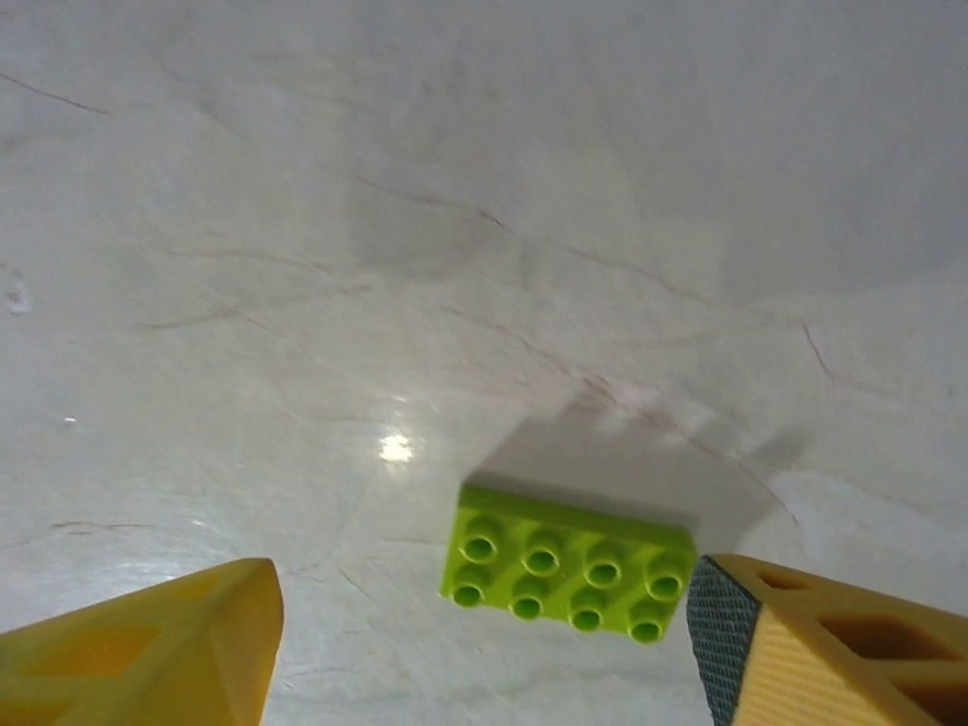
Operator: The green lego located at (536, 558) is on the left or the right of the end effector? Reply in plain English.
Robot: right
Operator: How much more forward travel do the fingers need to be level with the green lego located at (536, 558) in cm? Reply in plain English.
Robot: Around 4.7 centimeters to go.
